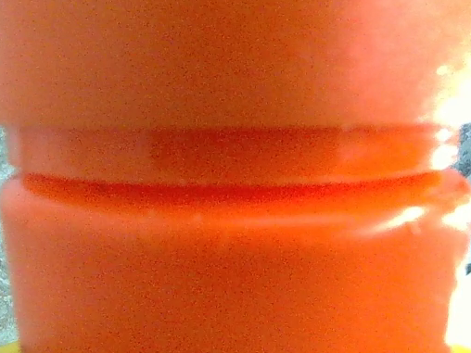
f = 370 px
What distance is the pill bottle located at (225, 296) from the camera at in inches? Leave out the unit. 1.7
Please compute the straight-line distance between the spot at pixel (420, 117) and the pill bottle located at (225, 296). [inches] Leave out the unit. 1.3
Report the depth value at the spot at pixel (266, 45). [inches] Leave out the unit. 1.7
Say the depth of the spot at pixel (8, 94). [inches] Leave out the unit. 2.0
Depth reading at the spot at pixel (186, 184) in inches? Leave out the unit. 1.8
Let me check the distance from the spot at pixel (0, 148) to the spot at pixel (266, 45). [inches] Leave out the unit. 23.3
